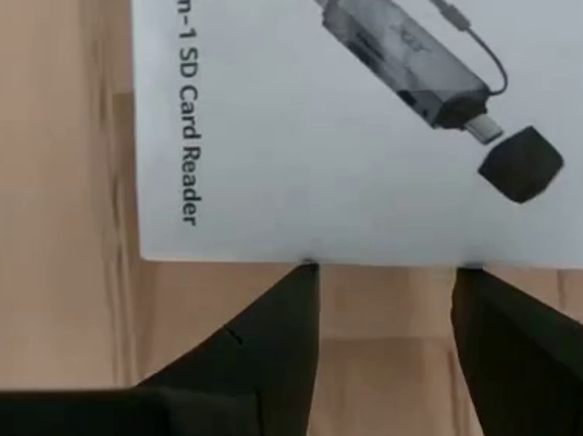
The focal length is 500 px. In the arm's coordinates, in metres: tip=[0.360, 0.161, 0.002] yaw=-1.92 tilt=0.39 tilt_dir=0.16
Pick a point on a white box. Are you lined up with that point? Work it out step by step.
White box: pixel (329, 181)
Spot straight below the gripper: (394, 276)
Error right in the picture ≈ -0.012 m
Error up in the picture ≈ 0.021 m
Picture right, in the arm's axes = (cos(yaw), sin(yaw)) = (cos(-1.92), sin(-1.92)) = (-0.342, -0.940)
Picture up, in the arm's axes = (-sin(yaw), cos(yaw)) = (0.940, -0.342)
Move = error right × picture right + error up × picture up = -0.012 × (-0.342, -0.940) + 0.021 × (0.940, -0.342) = (0.024, 0.004) m
New position = tip + move = (0.360, 0.161) + (0.024, 0.004) = (0.384, 0.165) m
Distance to move = √(0.024² + 0.004²) = 0.024 m
Lined up (within 0.02 m)? 0.024 ≥ 0.02, so no
